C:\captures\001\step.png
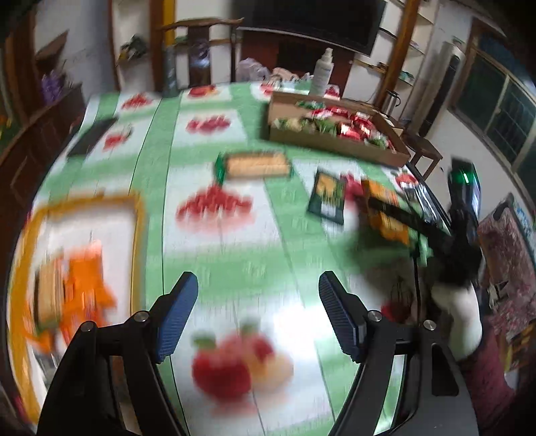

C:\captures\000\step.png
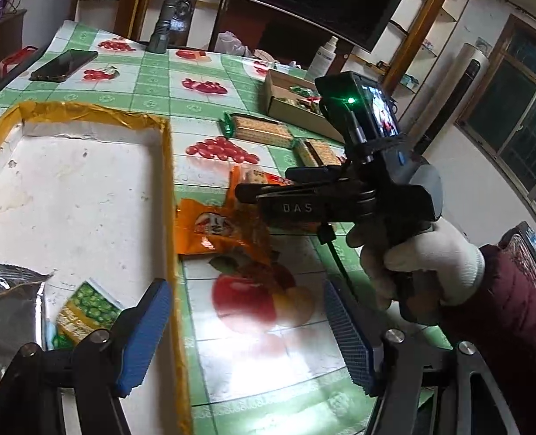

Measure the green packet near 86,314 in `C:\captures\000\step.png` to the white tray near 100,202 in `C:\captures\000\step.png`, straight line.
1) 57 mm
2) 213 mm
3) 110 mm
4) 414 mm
3) 110 mm
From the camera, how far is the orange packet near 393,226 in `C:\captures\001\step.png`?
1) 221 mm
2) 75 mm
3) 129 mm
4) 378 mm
1) 221 mm
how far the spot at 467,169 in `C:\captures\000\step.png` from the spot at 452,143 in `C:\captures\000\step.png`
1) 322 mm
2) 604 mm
1) 322 mm
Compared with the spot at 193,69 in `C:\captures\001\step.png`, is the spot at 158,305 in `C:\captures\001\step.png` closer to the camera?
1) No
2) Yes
2) Yes
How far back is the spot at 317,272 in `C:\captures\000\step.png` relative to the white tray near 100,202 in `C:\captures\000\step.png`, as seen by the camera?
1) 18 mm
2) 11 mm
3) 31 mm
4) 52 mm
4) 52 mm
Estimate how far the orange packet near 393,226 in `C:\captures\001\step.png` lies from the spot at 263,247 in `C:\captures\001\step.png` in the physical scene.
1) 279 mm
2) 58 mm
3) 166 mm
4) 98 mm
3) 166 mm
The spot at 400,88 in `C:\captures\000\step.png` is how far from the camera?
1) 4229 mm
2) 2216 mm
2) 2216 mm
